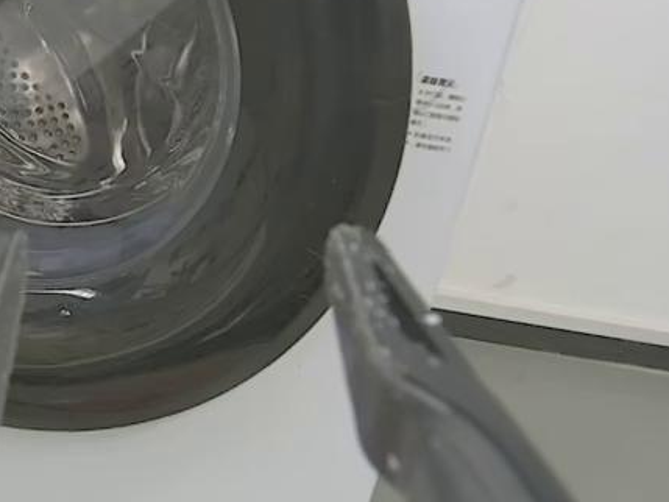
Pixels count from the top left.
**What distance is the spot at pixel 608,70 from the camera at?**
1091 mm

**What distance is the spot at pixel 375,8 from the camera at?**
417 mm

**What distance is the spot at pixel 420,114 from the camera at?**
501 mm

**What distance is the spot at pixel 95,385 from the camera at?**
530 mm

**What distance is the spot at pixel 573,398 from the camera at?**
1197 mm

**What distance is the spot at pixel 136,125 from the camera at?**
519 mm

